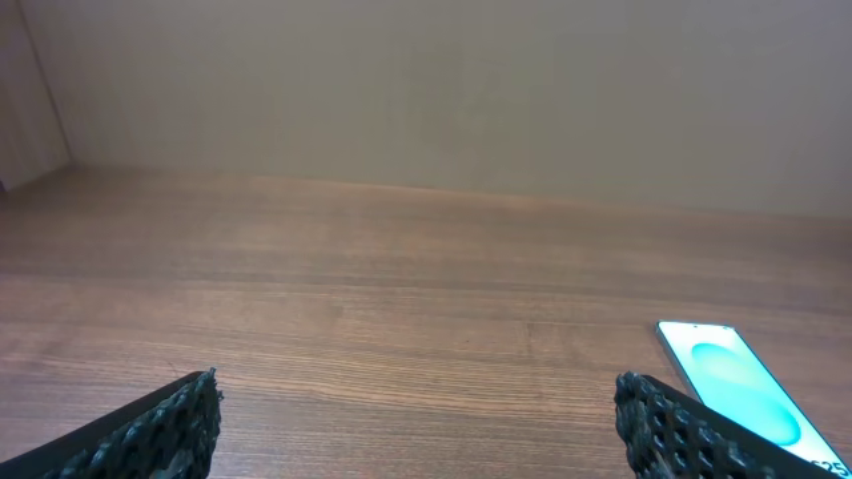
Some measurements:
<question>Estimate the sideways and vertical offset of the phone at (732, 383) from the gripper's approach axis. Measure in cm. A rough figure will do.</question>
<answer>It's 23 centimeters right and 17 centimeters down.</answer>
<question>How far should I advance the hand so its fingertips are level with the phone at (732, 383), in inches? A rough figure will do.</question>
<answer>Around 7 inches to go.</answer>
